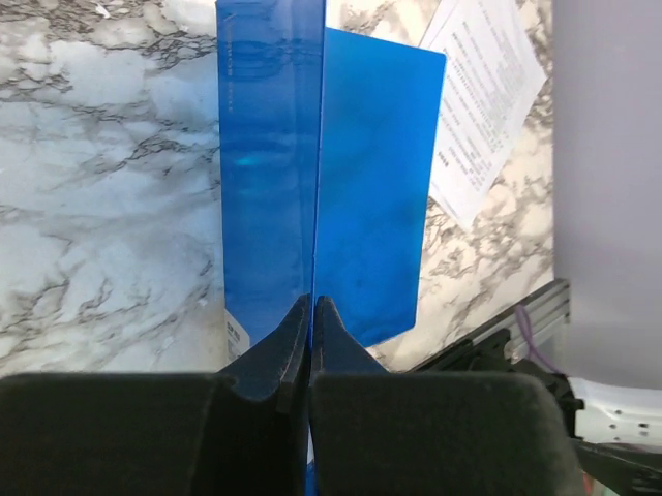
> The surface at (x=48, y=35) and the surface at (x=241, y=437): distance in mm? Format: JSON
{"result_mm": 317}
> How much farther into the scene does the surface at (x=625, y=309) lie than the surface at (x=173, y=66) in mm? Format: JSON
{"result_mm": 384}
> Estimate the camera's range to the surface at (x=48, y=35). In mm, please. Format: JSON
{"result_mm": 258}
